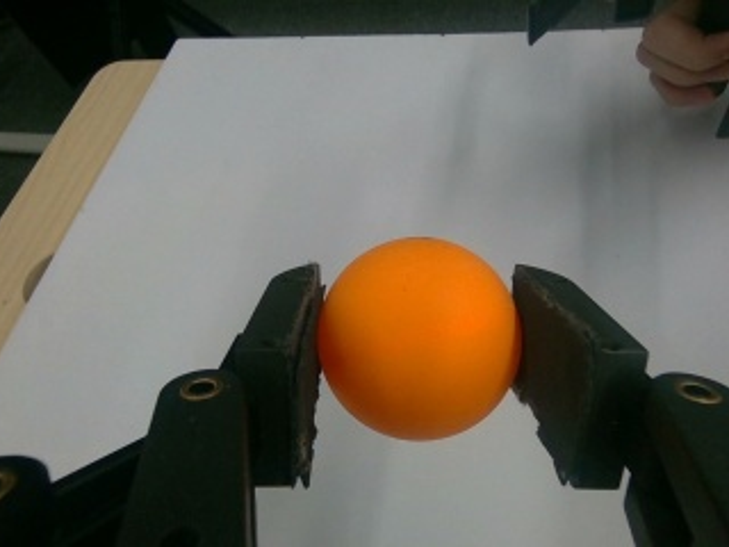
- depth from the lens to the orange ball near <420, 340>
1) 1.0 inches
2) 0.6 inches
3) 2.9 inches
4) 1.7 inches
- 3
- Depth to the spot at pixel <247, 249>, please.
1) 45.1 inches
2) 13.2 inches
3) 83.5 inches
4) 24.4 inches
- 2
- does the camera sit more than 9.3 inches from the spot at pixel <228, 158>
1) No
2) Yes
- 2
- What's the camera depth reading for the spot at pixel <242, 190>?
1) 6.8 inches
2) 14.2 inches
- 2
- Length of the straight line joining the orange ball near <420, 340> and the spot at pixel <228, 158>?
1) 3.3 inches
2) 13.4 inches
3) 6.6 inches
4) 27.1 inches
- 2
